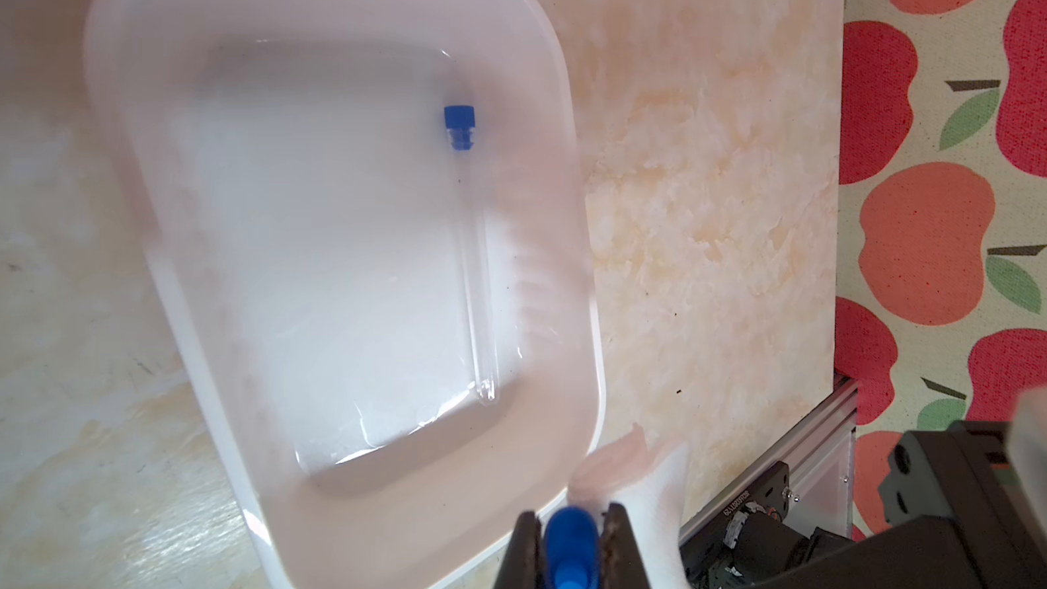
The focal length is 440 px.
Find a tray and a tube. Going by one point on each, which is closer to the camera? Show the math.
Tray: pixel (357, 584), depth ≈ 18.9 cm
Tube: pixel (572, 577), depth ≈ 8.3 cm
Compare the depths: 8.3 < 18.9
Closer to the camera: tube
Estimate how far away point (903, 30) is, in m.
0.519
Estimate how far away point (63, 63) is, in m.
0.157
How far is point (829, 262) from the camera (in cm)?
54.4
